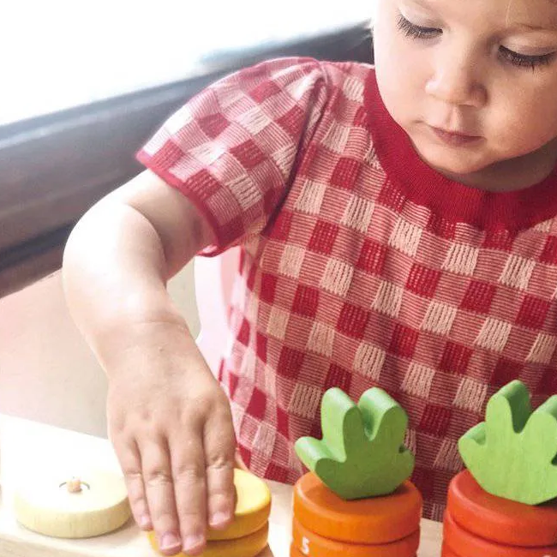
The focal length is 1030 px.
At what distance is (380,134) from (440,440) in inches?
9.6

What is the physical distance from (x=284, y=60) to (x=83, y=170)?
23cm

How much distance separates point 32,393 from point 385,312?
0.39m

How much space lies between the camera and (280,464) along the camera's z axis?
0.84 m

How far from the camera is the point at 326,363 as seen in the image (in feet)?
2.65

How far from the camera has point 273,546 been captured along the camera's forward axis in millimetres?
570

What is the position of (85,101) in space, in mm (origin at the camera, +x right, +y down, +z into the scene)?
(-176, -161, 931)

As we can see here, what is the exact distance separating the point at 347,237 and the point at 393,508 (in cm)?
32

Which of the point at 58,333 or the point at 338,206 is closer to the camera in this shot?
the point at 338,206

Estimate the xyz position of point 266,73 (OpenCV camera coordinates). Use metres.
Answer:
(-0.01, -0.16, 0.81)

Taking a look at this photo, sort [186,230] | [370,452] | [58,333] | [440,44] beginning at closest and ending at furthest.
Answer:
[370,452]
[440,44]
[186,230]
[58,333]

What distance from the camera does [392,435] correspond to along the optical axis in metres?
0.52

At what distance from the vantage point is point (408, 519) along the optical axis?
1.71 feet

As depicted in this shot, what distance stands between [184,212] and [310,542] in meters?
0.28

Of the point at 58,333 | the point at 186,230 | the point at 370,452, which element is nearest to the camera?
the point at 370,452

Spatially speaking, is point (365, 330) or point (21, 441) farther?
point (365, 330)

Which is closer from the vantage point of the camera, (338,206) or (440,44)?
(440,44)

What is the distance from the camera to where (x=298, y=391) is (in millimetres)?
813

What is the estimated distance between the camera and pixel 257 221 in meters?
0.78

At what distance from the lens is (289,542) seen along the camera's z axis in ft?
1.89

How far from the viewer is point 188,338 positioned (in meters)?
0.58

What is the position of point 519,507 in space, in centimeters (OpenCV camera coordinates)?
(12, 11, 51)

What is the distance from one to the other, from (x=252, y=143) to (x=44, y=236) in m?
0.26
